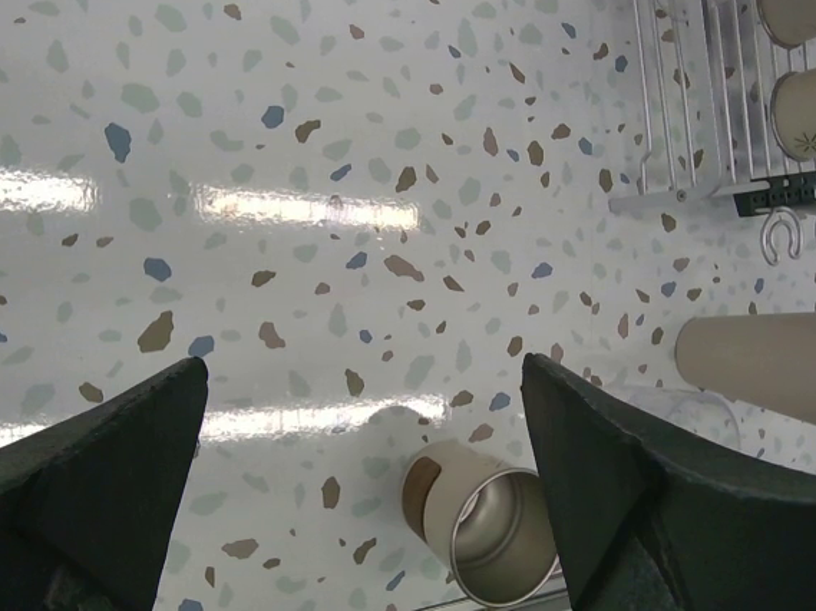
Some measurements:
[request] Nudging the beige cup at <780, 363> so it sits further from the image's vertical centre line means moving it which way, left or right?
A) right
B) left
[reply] A) right
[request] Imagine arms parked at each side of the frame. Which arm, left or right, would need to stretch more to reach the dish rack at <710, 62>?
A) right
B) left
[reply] B) left
